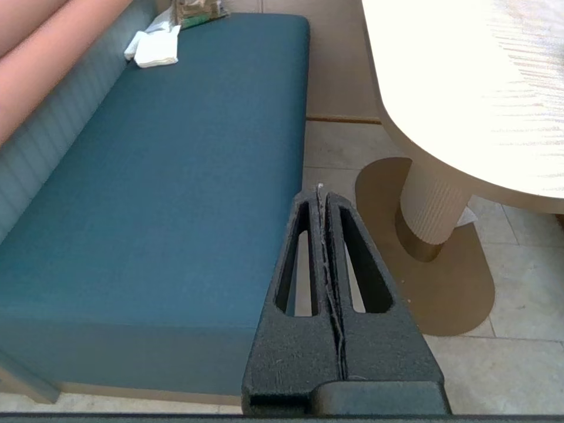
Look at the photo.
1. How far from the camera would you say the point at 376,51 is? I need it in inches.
20.2
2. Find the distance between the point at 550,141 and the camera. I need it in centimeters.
39.4
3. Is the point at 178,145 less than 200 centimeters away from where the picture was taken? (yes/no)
Yes.
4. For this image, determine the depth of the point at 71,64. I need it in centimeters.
72.9
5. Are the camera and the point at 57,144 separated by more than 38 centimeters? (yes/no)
Yes.
